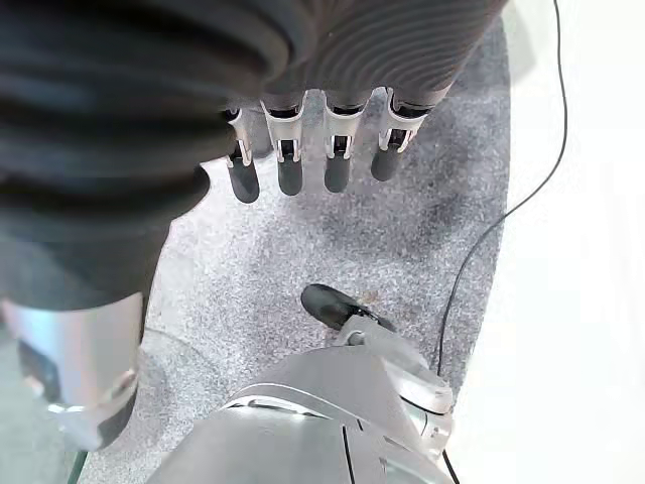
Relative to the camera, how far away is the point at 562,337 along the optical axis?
1.942 ft

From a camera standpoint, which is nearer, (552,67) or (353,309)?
(353,309)

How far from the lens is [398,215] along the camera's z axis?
65.1 cm

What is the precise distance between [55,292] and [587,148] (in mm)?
900

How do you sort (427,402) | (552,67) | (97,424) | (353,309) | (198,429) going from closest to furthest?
(97,424)
(198,429)
(427,402)
(353,309)
(552,67)

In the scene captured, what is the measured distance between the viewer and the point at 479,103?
27.32 inches

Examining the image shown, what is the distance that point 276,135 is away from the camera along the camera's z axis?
0.476ft

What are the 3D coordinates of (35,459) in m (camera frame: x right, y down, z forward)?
(-0.553, 0.407, 0.633)

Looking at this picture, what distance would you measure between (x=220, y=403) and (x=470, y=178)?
2.191 ft

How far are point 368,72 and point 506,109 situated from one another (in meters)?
0.764

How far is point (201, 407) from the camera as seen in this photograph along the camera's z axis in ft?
2.006

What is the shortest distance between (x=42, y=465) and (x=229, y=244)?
0.576 m

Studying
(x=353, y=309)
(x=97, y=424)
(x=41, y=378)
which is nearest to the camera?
(x=41, y=378)

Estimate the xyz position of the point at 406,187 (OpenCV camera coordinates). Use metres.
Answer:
(0.203, -0.146, 0.663)

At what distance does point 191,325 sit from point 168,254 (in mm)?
164

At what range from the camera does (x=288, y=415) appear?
16.2 centimetres

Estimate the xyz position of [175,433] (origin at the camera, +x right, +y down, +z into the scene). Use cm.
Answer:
(-25.5, 33.5, 60.9)

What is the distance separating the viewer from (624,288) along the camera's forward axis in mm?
604

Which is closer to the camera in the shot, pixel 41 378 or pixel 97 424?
pixel 41 378

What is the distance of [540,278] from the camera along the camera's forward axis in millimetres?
616

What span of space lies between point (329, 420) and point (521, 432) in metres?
0.592

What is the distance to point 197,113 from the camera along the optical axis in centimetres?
5.8

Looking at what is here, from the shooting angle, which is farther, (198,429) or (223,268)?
(223,268)
